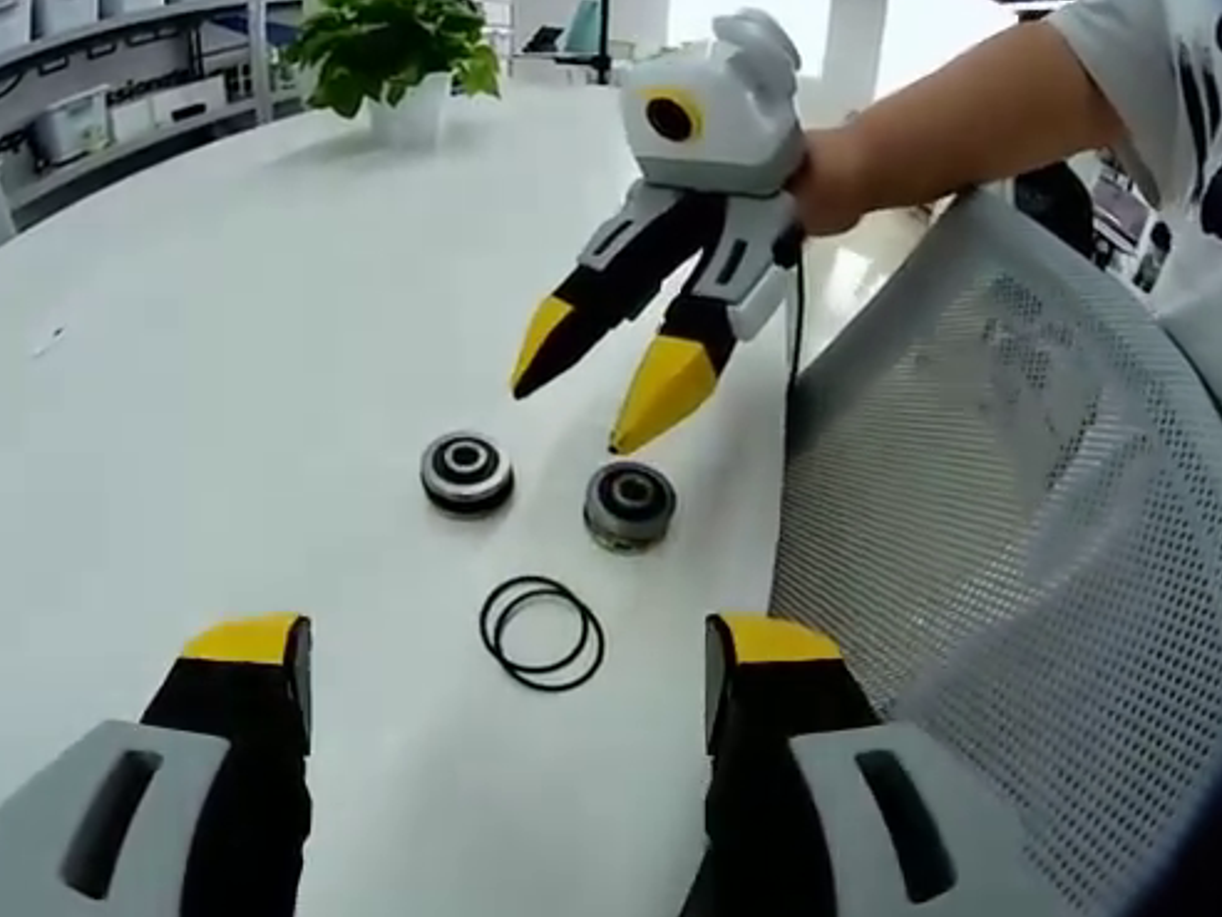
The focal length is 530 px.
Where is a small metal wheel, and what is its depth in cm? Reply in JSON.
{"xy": [468, 478], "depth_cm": 23.6}
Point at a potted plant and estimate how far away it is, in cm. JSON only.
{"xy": [388, 48], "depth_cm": 67.0}
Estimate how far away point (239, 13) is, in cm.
194.3
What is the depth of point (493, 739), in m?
0.16
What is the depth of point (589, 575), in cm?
22.0
